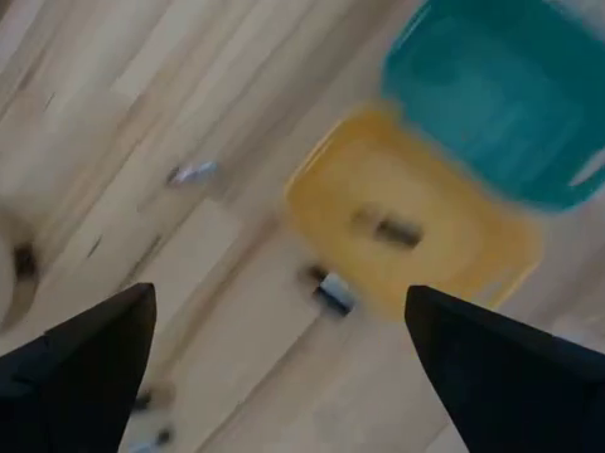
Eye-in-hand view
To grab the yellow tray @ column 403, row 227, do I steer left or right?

right

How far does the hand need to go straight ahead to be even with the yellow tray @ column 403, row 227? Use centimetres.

20.3 cm

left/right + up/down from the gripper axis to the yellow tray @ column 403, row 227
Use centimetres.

right by 11.5 cm, down by 5.0 cm

